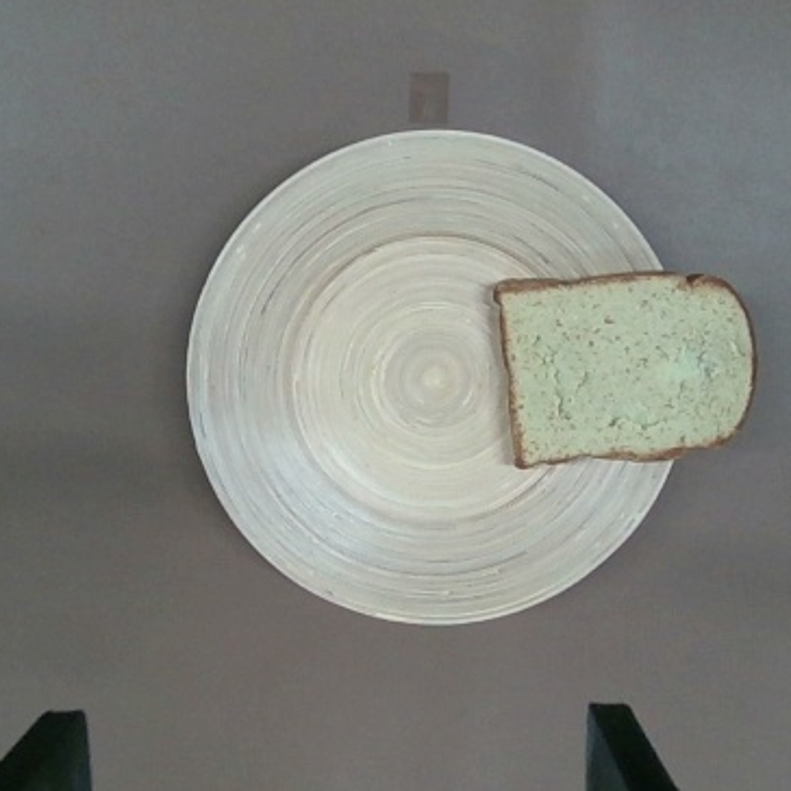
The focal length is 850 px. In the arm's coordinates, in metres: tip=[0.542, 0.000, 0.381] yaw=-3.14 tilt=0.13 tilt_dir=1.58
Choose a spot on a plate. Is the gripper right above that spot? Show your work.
Plate: pixel (342, 357)
Going straight down, the gripper lands at: (378, 375)
Error right in the picture ~ -0.023 m
Error up in the picture ~ 0.012 m
Picture right, in the arm's axes = (cos(yaw), sin(yaw)) = (cos(-3.14), sin(-3.14)) = (-1.000, -0.002)
Picture up, in the arm's axes = (-sin(yaw), cos(yaw)) = (0.002, -1.000)
Move = error right * picture right + error up * picture up = -0.023 * (-1.000, -0.002) + 0.012 * (0.002, -1.000) = (0.023, -0.012) m
Goal = tip + move = (0.542, 0.000) + (0.023, -0.012) = (0.565, -0.012) m
Length of the move = sqrt(0.023**2 + (-0.012)**2) = 0.026 m
Lined up (within 0.02 m)? 0.026 >= 0.02, so no
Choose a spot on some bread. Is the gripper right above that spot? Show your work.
Bread: pixel (633, 368)
Going straight down, the gripper lands at: (378, 375)
Error right in the picture ~ 0.147 m
Error up in the picture ~ 0.011 m
Picture right, in the arm's axes = (cos(yaw), sin(yaw)) = (cos(-3.14), sin(-3.14)) = (-1.000, -0.002)
Picture up, in the arm's axes = (-sin(yaw), cos(yaw)) = (0.002, -1.000)
Move = error right * picture right + error up * picture up = 0.147 * (-1.000, -0.002) + 0.011 * (0.002, -1.000) = (-0.147, -0.011) m
Goal = tip + move = (0.542, 0.000) + (-0.147, -0.011) = (0.395, -0.011) m
Length of the move = sqrt((-0.147)**2 + (-0.011)**2) = 0.147 m
Lined up (within 0.02 m)? 0.147 >= 0.02, so no
